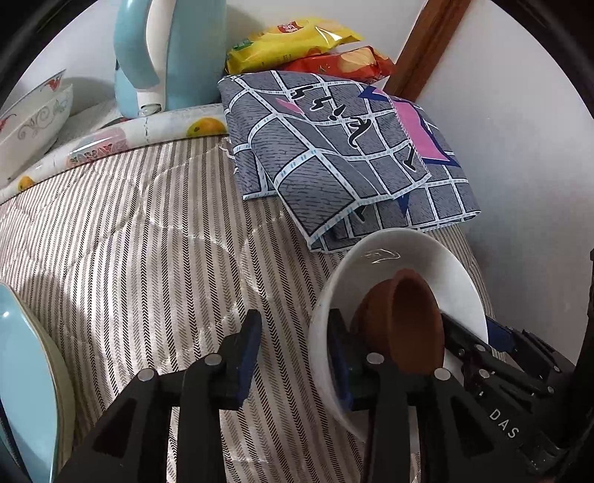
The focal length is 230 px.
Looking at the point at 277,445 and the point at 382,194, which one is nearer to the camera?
the point at 277,445

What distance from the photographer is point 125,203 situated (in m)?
0.15

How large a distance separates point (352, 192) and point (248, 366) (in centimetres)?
10.3

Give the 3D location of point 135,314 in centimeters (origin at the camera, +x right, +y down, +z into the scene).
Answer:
(-10.2, 3.6, 11.9)

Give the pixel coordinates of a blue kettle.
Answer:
(167, 55)

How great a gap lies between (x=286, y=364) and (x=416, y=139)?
0.25 m

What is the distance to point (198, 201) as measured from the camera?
164mm

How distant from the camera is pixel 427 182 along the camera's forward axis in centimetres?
20.9

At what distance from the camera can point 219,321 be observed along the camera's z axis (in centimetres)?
13.1

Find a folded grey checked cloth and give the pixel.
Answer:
[345,155]

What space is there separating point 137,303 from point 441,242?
11.23 inches

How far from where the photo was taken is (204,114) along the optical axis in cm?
17.5

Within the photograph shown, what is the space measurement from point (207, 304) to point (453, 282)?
16.3 centimetres

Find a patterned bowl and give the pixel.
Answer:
(33, 122)

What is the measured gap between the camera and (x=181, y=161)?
7.02 inches

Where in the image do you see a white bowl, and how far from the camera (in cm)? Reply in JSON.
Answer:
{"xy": [418, 260], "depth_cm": 13.2}

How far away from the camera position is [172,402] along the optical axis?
6.2 cm

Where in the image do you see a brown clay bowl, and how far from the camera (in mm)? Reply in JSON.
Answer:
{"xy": [408, 319], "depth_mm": 120}

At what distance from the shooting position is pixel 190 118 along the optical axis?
0.17m

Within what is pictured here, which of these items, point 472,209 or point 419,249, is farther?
point 472,209

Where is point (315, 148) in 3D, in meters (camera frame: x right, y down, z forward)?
(0.014, -0.068, 0.130)

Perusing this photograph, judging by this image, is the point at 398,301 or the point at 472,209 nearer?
the point at 398,301

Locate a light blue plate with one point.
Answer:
[26, 379]
